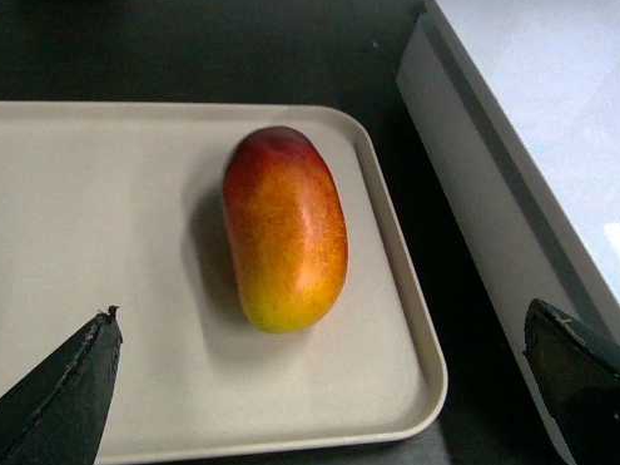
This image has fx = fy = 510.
Is the beige tray less than 60 cm away from the gripper tips or not?
A. No
B. Yes
Answer: B.
how far forward along the gripper's pointing direction is the dark red mango relative to the finger tips
A. 5.7 cm
B. 2.9 cm
C. 11.3 cm
Answer: C.
I need to line up with the dark red mango. How far sideways?
Answer: 0.4 cm left
